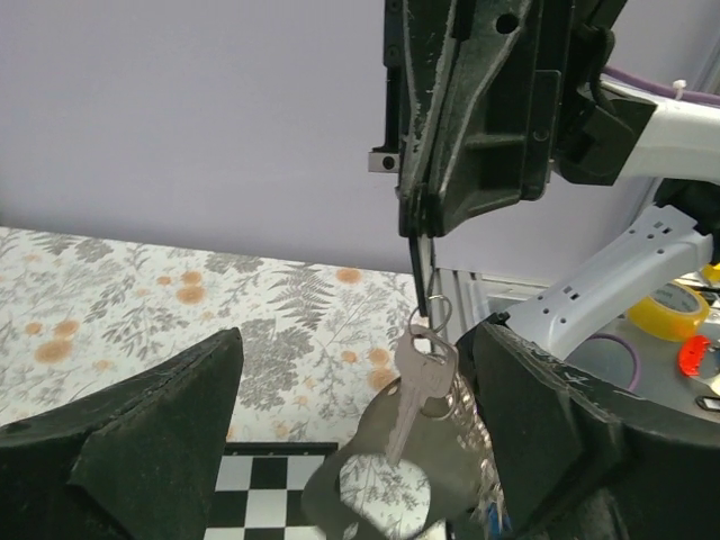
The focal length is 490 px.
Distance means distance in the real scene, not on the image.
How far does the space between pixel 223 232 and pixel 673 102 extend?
642 millimetres

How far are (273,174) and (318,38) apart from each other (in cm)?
20.3

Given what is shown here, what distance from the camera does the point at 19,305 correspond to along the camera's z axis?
2.113 ft

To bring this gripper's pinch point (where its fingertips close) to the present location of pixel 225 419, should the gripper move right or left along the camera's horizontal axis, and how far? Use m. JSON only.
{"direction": "left", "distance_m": 0.035}

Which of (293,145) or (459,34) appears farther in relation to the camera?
(293,145)

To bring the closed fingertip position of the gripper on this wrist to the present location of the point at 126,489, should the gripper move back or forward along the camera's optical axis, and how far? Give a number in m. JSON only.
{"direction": "back", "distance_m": 0.073}

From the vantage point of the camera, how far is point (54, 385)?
547mm

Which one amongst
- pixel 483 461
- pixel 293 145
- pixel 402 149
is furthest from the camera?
pixel 293 145

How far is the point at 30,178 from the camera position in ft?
2.466

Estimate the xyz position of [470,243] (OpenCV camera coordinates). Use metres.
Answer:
(0.180, -0.043, 0.785)

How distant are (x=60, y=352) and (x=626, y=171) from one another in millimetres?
629

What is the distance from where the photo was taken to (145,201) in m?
0.766

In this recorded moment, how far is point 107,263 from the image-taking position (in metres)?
0.733

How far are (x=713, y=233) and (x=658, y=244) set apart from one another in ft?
0.148

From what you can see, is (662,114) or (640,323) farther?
(640,323)

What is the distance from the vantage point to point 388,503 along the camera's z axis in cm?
47.1

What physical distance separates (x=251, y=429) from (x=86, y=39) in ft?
1.779

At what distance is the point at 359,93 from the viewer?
65.7cm

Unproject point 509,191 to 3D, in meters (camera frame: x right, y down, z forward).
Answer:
(0.059, -0.031, 0.192)

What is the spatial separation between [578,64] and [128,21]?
0.581 meters

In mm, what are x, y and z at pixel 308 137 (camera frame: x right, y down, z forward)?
(-73, -189, 696)

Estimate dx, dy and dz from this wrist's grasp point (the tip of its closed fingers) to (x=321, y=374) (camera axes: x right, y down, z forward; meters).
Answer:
(-0.048, 0.109, 0.453)

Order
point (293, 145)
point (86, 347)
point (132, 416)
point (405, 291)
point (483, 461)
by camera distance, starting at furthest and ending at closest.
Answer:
point (405, 291)
point (293, 145)
point (86, 347)
point (483, 461)
point (132, 416)

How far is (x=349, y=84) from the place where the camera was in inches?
25.63

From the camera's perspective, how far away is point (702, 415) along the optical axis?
60.5 centimetres

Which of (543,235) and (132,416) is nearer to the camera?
(132,416)

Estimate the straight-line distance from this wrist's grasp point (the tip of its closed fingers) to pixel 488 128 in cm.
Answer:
9.9
